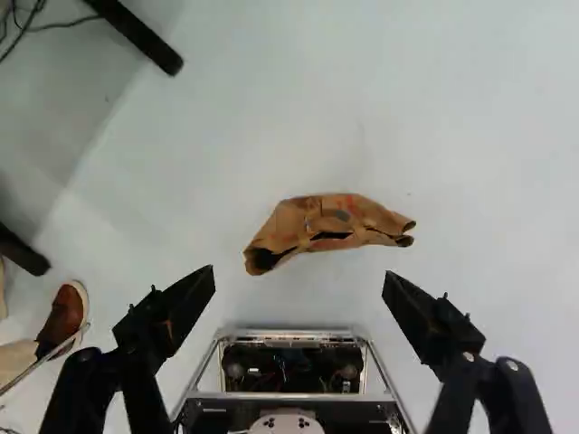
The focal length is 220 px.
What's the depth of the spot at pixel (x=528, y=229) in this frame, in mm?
756 mm.
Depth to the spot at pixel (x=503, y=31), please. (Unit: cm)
65.3 cm.
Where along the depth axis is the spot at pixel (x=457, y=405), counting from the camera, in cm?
8.3 cm.
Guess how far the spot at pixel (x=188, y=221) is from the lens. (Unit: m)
0.761 m.
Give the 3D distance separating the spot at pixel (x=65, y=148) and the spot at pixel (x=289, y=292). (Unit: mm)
926 mm.
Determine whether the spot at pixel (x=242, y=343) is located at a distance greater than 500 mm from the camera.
Yes.
